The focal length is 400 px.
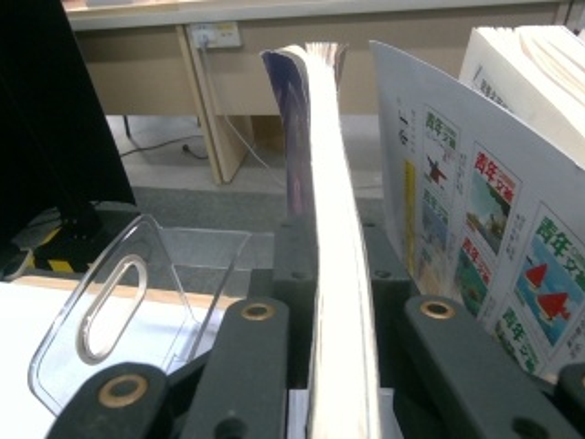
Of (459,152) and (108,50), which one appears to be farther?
(108,50)

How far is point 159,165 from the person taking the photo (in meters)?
1.962

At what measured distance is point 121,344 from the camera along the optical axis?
37.9 cm

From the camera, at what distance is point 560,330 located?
0.097 metres

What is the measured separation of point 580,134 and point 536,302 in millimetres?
45

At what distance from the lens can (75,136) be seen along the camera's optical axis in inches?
51.22

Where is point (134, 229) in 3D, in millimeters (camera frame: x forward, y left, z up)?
(287, 115, -7)

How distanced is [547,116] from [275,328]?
100 millimetres

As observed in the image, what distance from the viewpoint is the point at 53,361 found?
223 millimetres

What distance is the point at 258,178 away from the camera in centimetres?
177.6

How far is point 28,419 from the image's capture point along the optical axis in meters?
0.332

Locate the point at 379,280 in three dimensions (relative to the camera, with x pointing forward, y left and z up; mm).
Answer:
(77, -17, -12)

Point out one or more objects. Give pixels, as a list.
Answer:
- upright purple-covered magazine (331, 229)

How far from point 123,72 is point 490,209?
1.686 m

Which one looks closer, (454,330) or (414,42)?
(454,330)

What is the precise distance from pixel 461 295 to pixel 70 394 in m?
0.227

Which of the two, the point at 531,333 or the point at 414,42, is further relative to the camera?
the point at 414,42

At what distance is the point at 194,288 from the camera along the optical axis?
428mm
